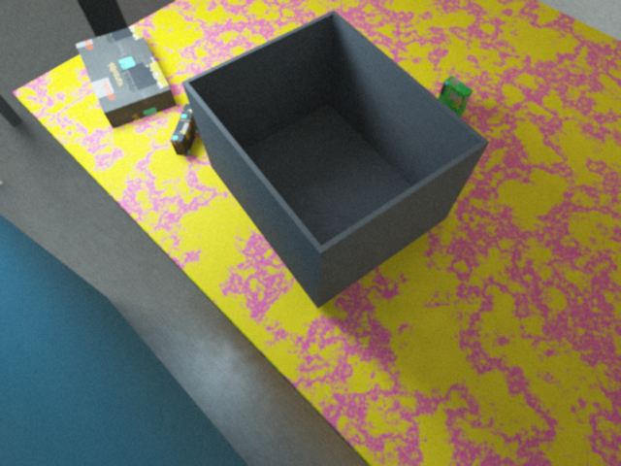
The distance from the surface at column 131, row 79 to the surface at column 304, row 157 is 41.0 cm.
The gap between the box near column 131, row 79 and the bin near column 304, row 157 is 18.9 cm.
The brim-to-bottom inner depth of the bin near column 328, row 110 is 21.0 cm.
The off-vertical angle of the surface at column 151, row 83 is 90 deg.
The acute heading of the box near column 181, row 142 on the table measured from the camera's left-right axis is 80 deg.
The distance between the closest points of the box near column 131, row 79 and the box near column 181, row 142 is 5.2 cm.
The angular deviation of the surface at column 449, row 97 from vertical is 0 deg.
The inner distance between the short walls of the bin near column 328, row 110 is 34.6 cm.
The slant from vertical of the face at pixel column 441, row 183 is 0 deg.
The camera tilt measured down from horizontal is 62 deg.
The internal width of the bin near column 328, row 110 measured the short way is 28.1 cm.
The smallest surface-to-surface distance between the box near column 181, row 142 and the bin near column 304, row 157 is 5.6 cm.
